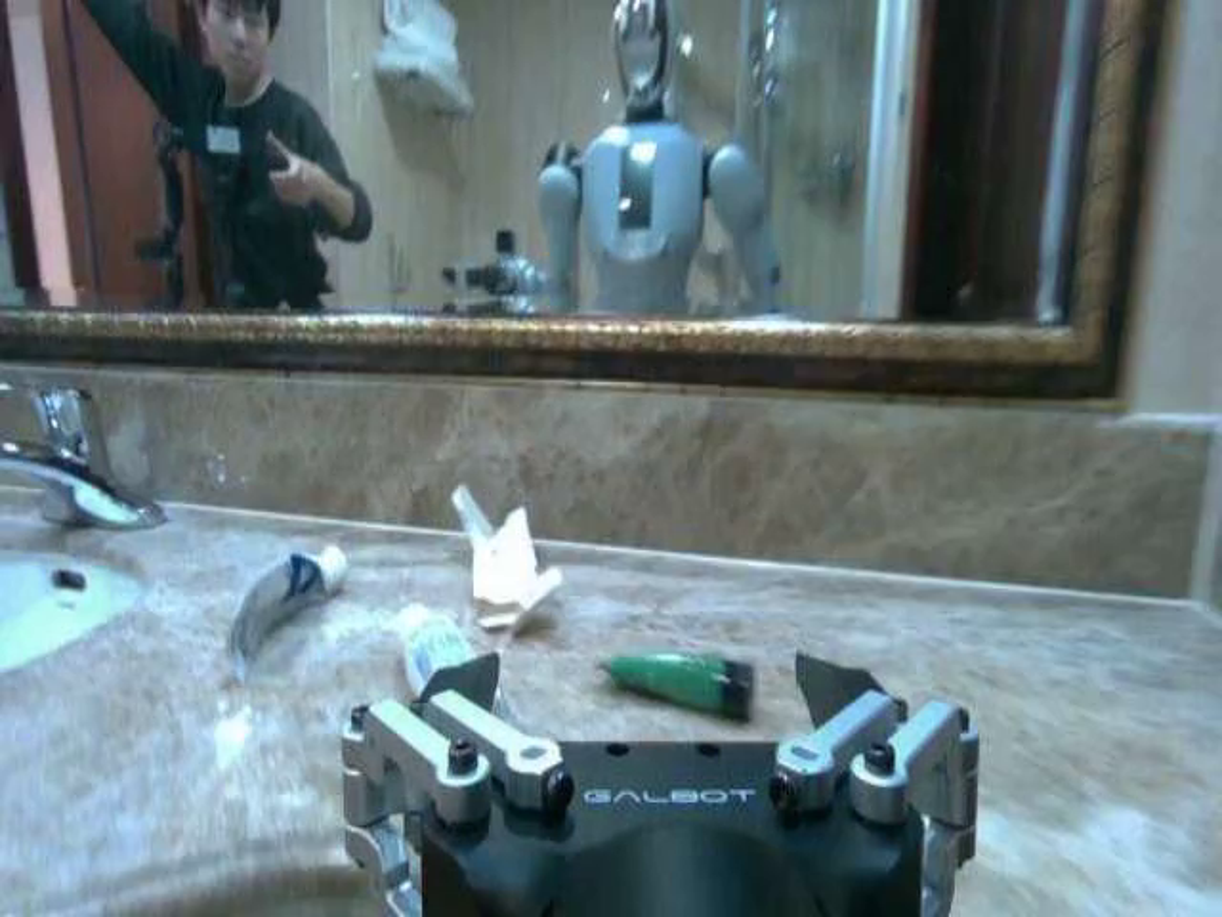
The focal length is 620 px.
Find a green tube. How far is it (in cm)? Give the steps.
Pixel: (678, 673)
Opposite edges: (609, 658), (754, 694)
Span in pixels = √((754 - 609)² + (694 - 658)²) = 149 px
Physical span ≈ 9.4 cm
Distance from the camera = focal length · physical span / span in pixels = 620 · 9.4 / 149 = 39.1 cm
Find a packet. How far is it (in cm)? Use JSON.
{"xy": [503, 566], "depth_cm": 54.0}
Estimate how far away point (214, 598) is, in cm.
52.5
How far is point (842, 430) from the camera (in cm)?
58.3
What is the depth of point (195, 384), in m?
0.739
